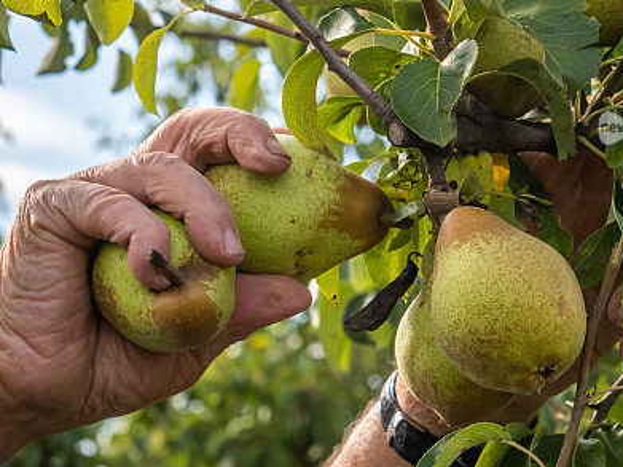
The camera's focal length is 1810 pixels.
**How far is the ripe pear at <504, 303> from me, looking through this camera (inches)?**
31.7 in

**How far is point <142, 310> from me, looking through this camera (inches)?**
34.1 in

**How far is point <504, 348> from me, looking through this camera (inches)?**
31.9 in

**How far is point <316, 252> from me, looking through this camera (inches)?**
36.2 in

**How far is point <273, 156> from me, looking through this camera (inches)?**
35.6 in

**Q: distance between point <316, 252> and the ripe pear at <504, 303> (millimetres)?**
146 mm

